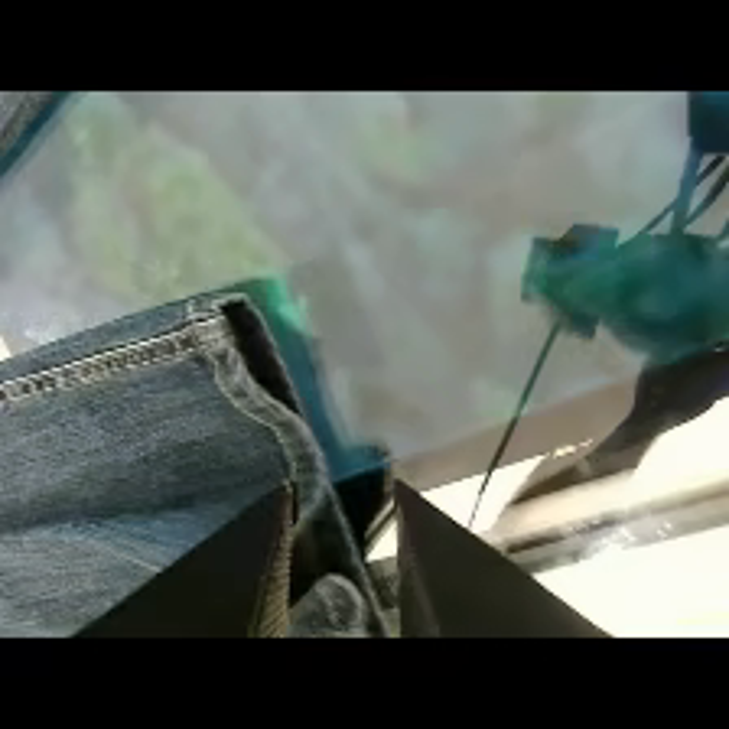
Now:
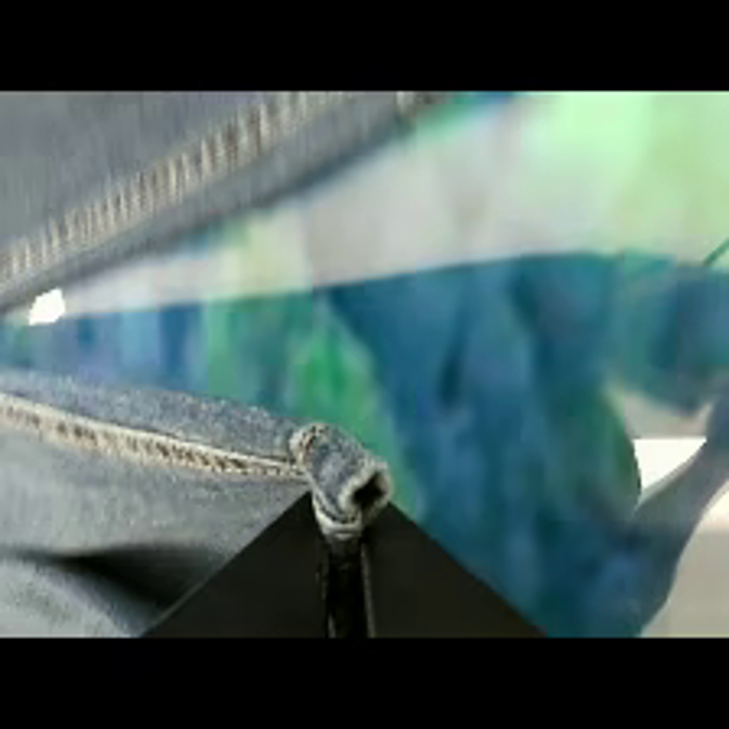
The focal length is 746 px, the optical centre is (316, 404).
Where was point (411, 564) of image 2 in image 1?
on the gripper
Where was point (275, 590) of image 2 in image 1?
on the gripper
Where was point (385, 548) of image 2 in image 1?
on the gripper
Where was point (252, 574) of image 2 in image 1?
on the gripper
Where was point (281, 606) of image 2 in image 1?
on the gripper
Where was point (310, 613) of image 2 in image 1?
on the gripper
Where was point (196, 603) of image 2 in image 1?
on the gripper
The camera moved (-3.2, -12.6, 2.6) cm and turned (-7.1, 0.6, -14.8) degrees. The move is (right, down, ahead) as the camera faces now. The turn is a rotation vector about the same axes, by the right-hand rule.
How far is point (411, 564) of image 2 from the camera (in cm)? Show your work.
Same point in image 1: it moves with the camera, so can't triangulate
Depth by eye ≈ 12.2 cm
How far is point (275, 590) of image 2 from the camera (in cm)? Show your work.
Same point in image 1: it moves with the camera, so can't triangulate
Depth by eye ≈ 11.3 cm
